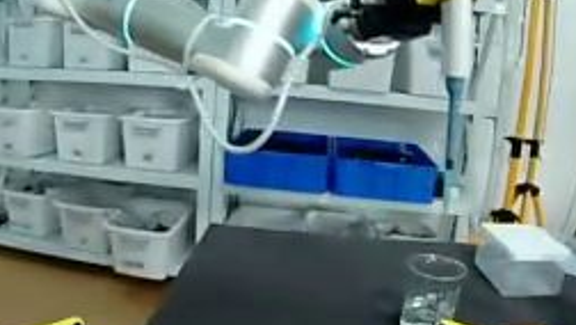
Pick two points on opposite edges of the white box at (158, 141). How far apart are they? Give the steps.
Physical span ~ 24.7 cm
Edges: (158, 113), (158, 170)
Apparent span = 170 - 113 = 57 px
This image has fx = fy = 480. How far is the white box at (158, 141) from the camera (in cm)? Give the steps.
Distance = focal length * physical span / apparent span = 480 * 24.7 / 57 = 208.0 cm
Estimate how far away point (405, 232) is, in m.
2.329
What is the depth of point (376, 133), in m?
2.418
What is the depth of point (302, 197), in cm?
192.5
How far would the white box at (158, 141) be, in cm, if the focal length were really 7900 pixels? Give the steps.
Distance = focal length * physical span / apparent span = 7900 * 24.7 / 57 = 3423.3 cm
